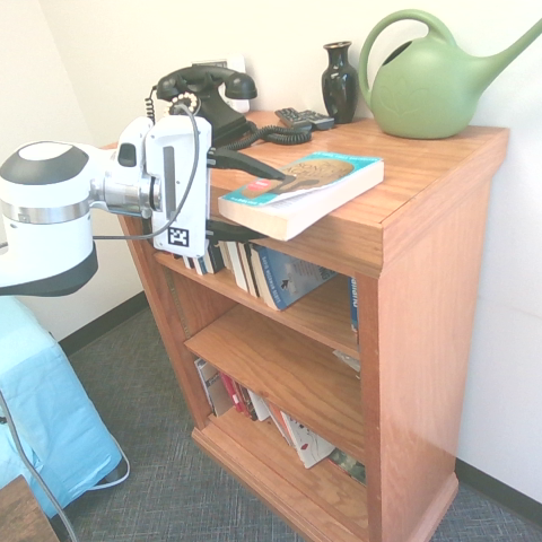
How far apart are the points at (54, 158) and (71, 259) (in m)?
0.117
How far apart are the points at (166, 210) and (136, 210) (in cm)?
4.3
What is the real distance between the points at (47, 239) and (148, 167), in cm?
14.6
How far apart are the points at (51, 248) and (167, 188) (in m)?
0.161
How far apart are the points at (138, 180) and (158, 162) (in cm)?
3.4
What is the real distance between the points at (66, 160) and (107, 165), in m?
0.072
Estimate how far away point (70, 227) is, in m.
0.515
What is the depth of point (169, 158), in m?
0.557
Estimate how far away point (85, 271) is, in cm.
55.3
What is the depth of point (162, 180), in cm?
57.6
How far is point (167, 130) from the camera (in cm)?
52.6
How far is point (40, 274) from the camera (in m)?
0.525
